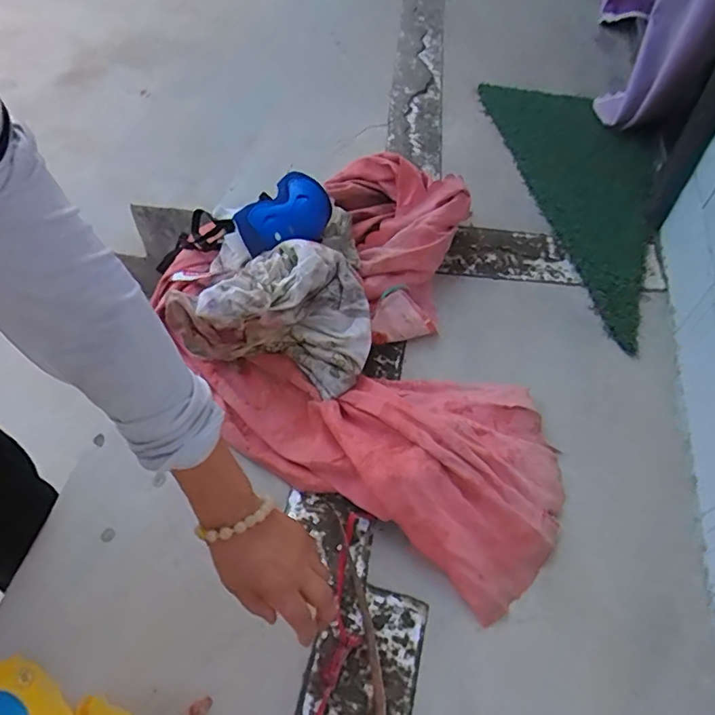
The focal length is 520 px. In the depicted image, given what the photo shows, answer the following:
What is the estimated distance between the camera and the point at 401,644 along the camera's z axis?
0.512 m

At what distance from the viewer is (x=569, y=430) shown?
2.210ft

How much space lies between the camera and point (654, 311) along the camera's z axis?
0.754m

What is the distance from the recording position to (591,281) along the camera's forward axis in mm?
791

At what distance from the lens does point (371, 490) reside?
0.538 meters

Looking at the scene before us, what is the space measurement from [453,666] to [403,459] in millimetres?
201

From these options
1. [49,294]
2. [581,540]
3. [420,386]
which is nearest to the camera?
[49,294]

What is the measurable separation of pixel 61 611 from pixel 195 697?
17.3 cm

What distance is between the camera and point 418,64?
115.3 cm

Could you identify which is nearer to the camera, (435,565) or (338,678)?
(338,678)

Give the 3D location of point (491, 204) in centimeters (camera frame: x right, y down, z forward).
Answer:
(25.1, -28.7, 97.8)

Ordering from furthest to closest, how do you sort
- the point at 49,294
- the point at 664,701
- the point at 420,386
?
the point at 420,386
the point at 664,701
the point at 49,294

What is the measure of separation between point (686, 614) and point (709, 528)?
92 millimetres

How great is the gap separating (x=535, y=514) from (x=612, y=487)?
117 mm

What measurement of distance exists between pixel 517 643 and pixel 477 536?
104mm

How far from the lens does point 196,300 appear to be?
1.923ft

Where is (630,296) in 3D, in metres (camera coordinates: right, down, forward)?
(0.403, -0.091, 0.771)

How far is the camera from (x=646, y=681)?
0.492 meters

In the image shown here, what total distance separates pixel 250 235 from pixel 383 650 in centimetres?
49.0

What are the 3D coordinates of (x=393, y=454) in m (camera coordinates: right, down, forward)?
(0.039, 0.104, 0.561)

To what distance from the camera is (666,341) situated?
72.6 cm

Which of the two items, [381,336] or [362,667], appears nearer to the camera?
[362,667]
